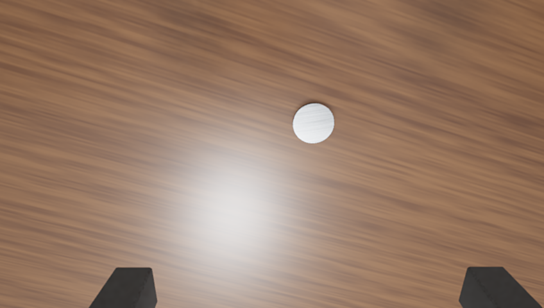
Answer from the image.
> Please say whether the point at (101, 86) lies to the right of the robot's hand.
No.
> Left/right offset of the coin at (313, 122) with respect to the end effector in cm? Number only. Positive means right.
0.9
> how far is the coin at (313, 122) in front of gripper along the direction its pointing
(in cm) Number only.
7.8
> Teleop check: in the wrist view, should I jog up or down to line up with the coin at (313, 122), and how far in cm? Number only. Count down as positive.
-1.9
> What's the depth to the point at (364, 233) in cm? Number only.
18.4
